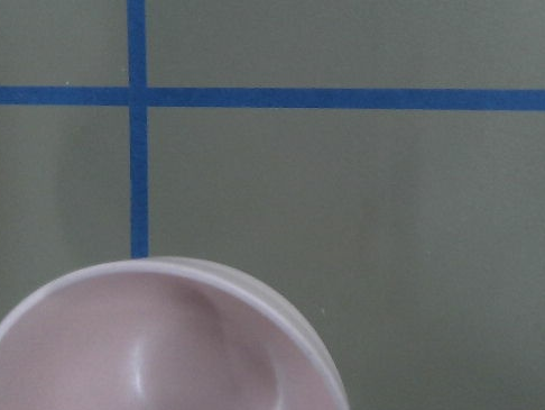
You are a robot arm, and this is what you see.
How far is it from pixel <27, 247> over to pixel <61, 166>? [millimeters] 50 mm
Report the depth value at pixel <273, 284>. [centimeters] 27.4 cm
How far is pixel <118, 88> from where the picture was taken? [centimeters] 27.7 cm
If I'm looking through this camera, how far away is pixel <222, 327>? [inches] 8.5 in
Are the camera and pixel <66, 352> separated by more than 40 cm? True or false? False
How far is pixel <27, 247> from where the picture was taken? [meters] 0.299 m
